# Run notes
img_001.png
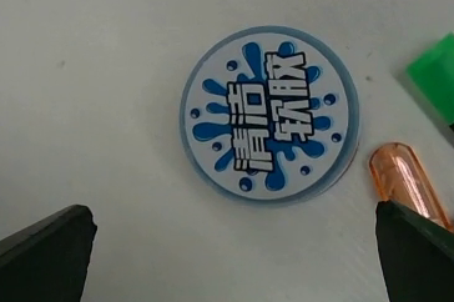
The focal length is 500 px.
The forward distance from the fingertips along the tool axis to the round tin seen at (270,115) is four centimetres.
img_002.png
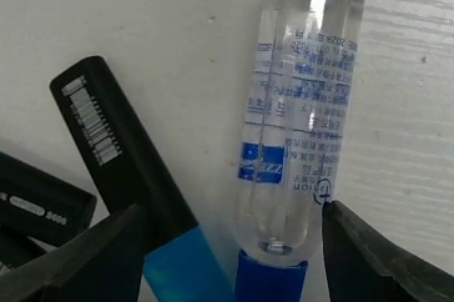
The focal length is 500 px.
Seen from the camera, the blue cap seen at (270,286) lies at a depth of fifteen centimetres.
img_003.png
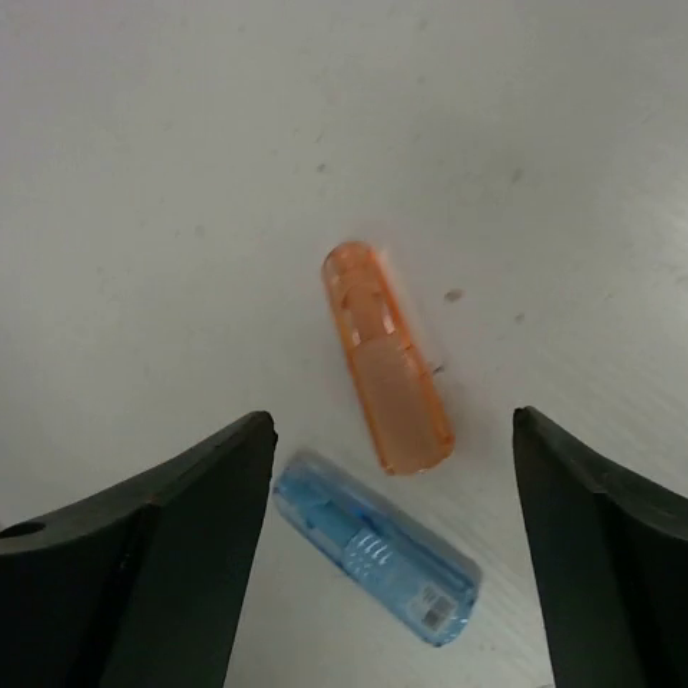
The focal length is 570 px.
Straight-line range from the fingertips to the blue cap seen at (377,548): eight centimetres.
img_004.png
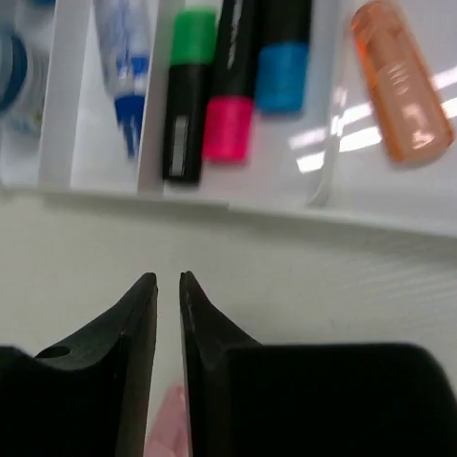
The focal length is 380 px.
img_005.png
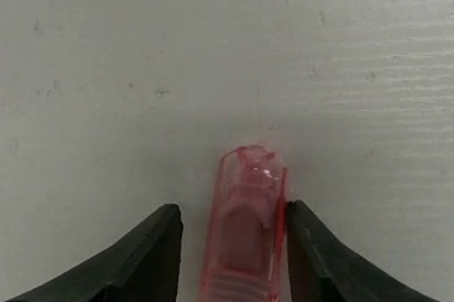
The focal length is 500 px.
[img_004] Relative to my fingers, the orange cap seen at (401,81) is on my right.
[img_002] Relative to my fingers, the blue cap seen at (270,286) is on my right.
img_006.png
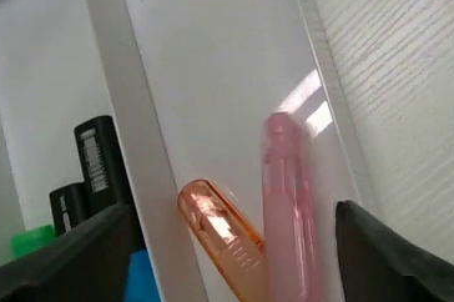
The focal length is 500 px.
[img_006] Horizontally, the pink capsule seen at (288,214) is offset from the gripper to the right.
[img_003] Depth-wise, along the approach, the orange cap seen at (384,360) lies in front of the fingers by four centimetres.
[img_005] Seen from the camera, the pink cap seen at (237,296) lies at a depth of fifteen centimetres.
